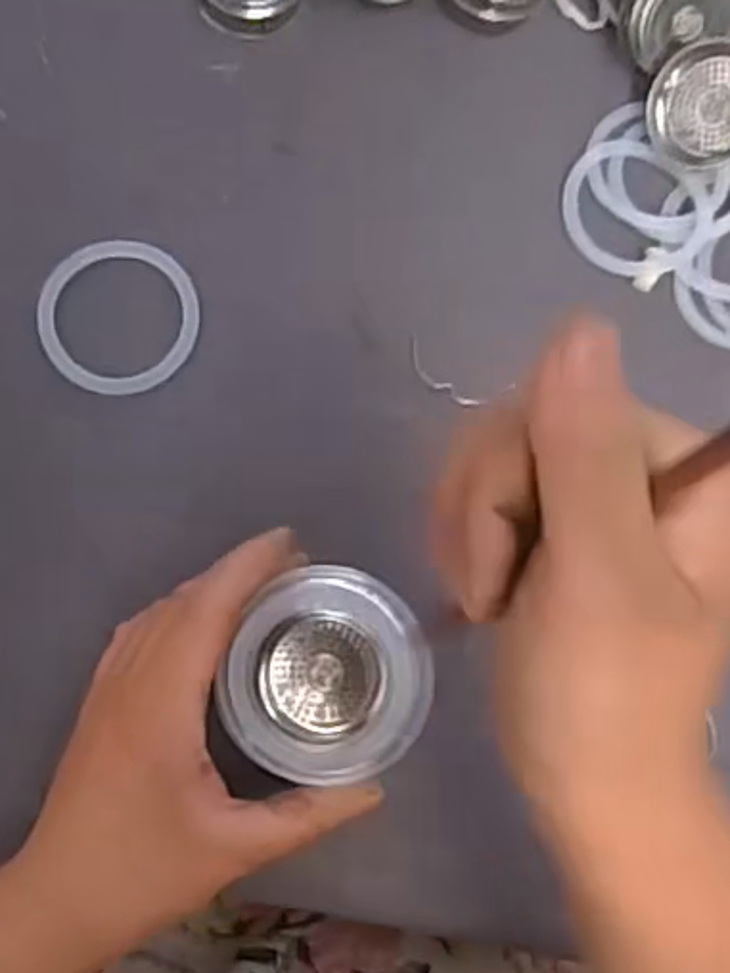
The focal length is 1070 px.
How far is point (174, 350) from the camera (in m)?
0.39
